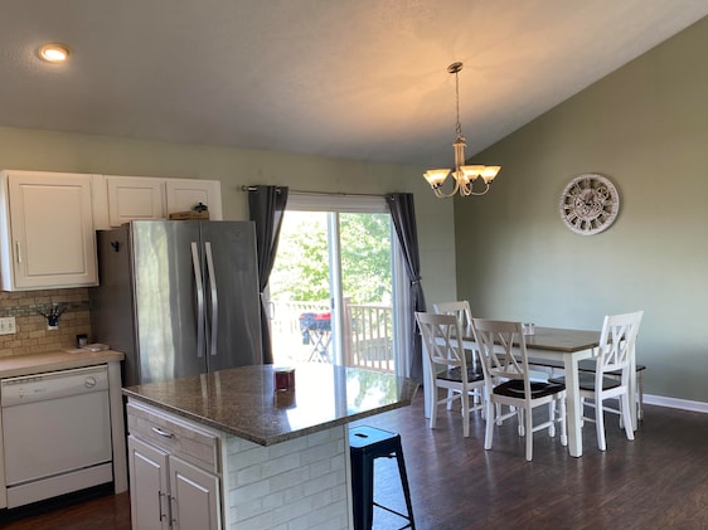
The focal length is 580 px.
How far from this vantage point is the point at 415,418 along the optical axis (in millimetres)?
4953

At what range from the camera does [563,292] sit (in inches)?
224

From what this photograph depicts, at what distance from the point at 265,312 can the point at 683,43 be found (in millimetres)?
4179

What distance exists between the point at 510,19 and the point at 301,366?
8.89 feet

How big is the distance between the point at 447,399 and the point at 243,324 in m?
1.94

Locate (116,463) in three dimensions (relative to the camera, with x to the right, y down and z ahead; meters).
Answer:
(-1.52, 1.28, 3.72)

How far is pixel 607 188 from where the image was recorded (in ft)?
17.4

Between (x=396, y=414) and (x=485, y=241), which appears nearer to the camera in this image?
(x=396, y=414)

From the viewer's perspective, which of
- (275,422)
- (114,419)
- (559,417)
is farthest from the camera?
(559,417)

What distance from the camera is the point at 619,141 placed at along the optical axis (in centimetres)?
523

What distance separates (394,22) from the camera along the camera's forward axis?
3.63 meters

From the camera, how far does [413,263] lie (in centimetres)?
609

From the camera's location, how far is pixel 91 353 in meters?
3.77

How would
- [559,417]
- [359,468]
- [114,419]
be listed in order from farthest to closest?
[559,417], [114,419], [359,468]

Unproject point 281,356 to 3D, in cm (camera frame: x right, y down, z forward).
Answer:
(-69, 88, 553)

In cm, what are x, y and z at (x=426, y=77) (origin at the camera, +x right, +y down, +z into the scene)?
(56, -144, 444)

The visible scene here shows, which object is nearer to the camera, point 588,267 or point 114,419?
point 114,419

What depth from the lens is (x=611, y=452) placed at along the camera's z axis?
154 inches

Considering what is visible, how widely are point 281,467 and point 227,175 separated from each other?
3126mm

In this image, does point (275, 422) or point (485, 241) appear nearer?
point (275, 422)

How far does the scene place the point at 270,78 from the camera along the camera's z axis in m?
3.98

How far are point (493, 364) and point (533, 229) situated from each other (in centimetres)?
209

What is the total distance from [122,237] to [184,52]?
46.8 inches
